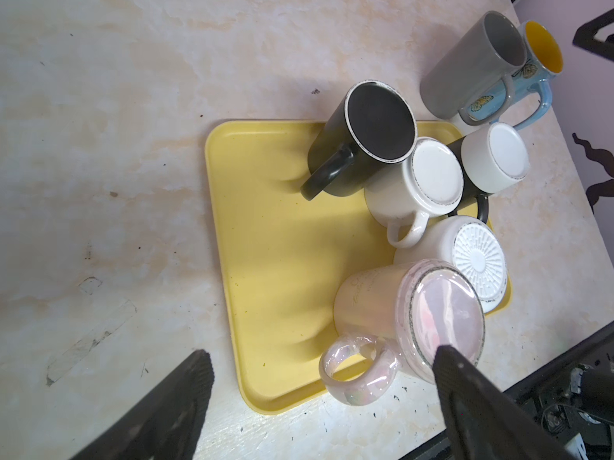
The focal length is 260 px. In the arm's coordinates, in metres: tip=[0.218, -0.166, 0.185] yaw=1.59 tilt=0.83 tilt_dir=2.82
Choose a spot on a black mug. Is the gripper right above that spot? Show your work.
Black mug: at (365, 139)
Where the gripper would land: (257, 328)
Gap right in the picture ≈ 0.070 m
Gap up in the picture ≈ 0.149 m
Picture right, in the arm's axes = (cos(yaw), sin(yaw)) = (cos(1.59), sin(1.59)) = (-0.019, 1.000)
Picture up, in the arm's axes = (-sin(yaw), cos(yaw)) = (-1.000, -0.019)
Move = gap right × picture right + gap up × picture up = 0.070 × (-0.019, 1.000) + 0.149 × (-1.000, -0.019) = (-0.150, 0.067) m
Target = tip + move = (0.218, -0.166) + (-0.150, 0.067) = (0.068, -0.099) m
Length of the move = √((-0.150)² + 0.067²) = 0.164 m
Lined up (within 0.02 m)? 0.164 ≥ 0.02, so no
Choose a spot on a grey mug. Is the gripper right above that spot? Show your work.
Grey mug: at (482, 62)
Where the gripper would land: (257, 328)
Gap right in the picture ≈ 0.248 m
Gap up in the picture ≈ 0.294 m
Picture right, in the arm's axes = (cos(yaw), sin(yaw)) = (cos(1.59), sin(1.59)) = (-0.019, 1.000)
Picture up, in the arm's axes = (-sin(yaw), cos(yaw)) = (-1.000, -0.019)
Move = gap right × picture right + gap up × picture up = 0.248 × (-0.019, 1.000) + 0.294 × (-1.000, -0.019) = (-0.299, 0.242) m
Target = tip + move = (0.218, -0.166) + (-0.299, 0.242) = (-0.081, 0.076) m
Length of the move = √((-0.299)² + 0.242²) = 0.385 m
Lined up (within 0.02 m)? 0.385 ≥ 0.02, so no
